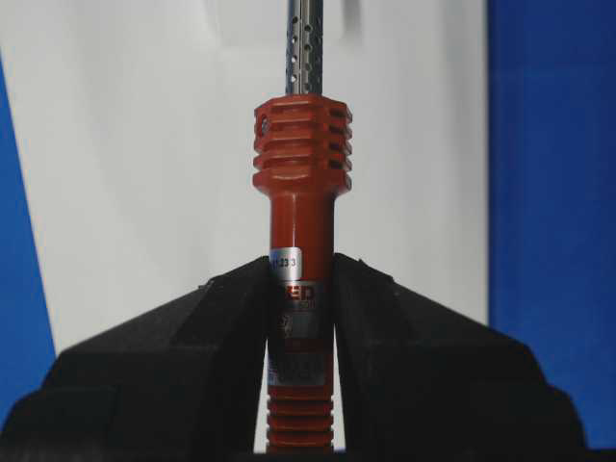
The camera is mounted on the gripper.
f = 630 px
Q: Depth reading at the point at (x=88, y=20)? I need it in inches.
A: 11.0 inches
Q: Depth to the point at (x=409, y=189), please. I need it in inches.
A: 13.0 inches
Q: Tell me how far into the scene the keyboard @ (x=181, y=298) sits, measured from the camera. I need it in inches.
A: not in the image
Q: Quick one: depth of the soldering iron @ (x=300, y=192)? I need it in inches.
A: 6.0 inches
